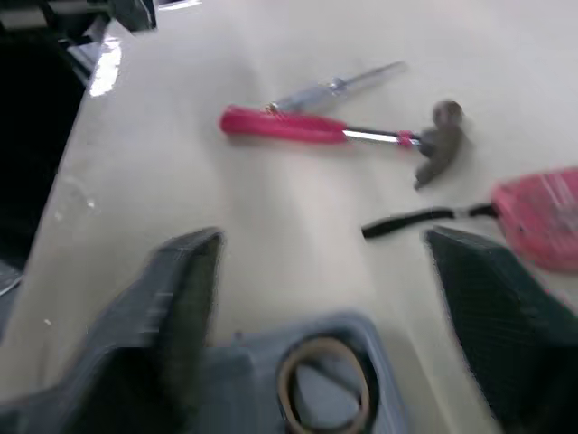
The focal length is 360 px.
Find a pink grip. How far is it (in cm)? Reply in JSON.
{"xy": [237, 119], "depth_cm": 27.1}
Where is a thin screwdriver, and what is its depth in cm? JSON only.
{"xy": [316, 95], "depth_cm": 30.3}
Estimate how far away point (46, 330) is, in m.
0.201
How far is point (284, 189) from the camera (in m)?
0.243
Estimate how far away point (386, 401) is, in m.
0.142
